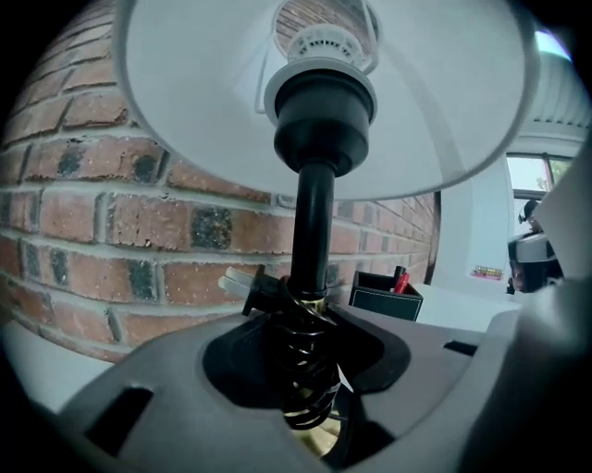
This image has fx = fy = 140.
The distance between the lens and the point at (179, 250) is 11.1 centimeters.
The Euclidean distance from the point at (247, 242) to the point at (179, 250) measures 7.0 centimeters.
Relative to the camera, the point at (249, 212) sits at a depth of 14.6 centimeters.
